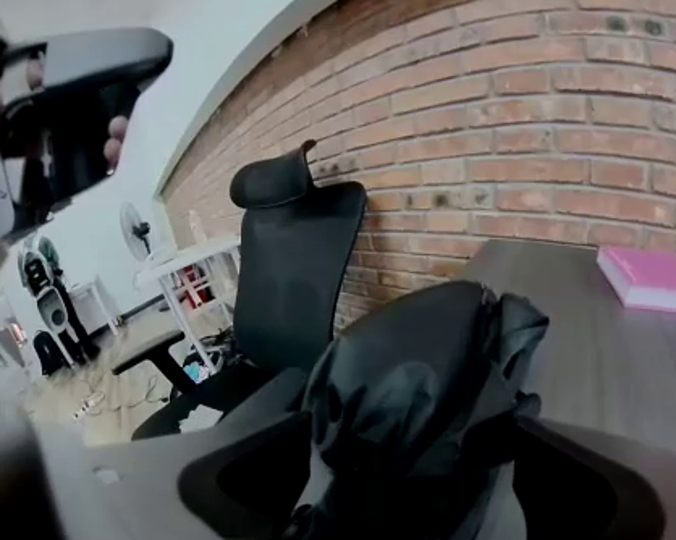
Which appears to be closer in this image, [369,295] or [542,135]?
[542,135]

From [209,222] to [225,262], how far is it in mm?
641

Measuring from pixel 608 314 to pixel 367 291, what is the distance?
0.67 m

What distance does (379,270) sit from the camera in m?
0.72

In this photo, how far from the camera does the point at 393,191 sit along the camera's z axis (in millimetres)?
593

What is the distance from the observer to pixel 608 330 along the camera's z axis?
0.433ft

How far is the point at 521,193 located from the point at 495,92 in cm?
20.2

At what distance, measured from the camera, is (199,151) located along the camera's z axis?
1521mm

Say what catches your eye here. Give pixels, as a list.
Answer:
- umbrella [406, 421]

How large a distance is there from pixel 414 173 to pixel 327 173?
0.988 ft

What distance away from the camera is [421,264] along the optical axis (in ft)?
1.99

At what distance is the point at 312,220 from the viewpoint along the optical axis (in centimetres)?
67.3

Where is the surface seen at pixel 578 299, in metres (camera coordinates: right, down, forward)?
(0.268, 0.028, 0.187)

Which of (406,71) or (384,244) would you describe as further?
(384,244)

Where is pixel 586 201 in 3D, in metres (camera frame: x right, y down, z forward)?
(0.421, -0.140, 0.281)

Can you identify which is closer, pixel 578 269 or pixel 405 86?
pixel 578 269

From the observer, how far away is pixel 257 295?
754mm

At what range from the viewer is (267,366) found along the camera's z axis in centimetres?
72.7
